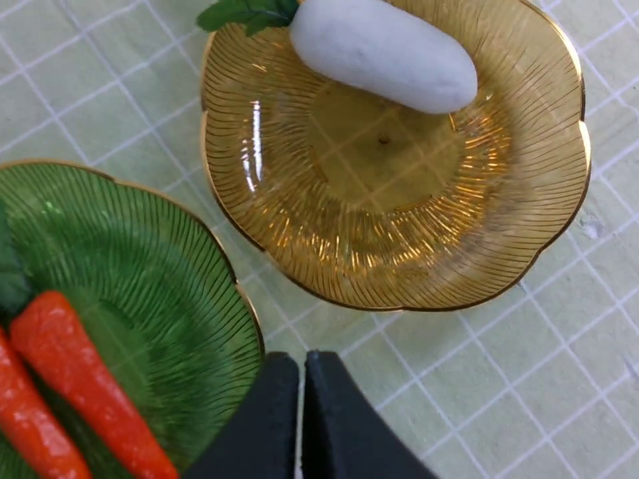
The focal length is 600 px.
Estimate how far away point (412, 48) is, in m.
0.368
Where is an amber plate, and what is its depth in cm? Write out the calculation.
Pixel: (405, 205)
Edge pixels: (203, 155), (589, 155)
Apparent size = 589 - 203 = 386 px
Physical size ≈ 24.4 cm
Distance = focal length · physical size / apparent size = 600 · 24.4 / 386 = 37.9 cm
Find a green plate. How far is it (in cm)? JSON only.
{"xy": [118, 248], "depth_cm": 37.9}
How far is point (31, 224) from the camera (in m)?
0.362
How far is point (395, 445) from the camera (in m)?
0.083
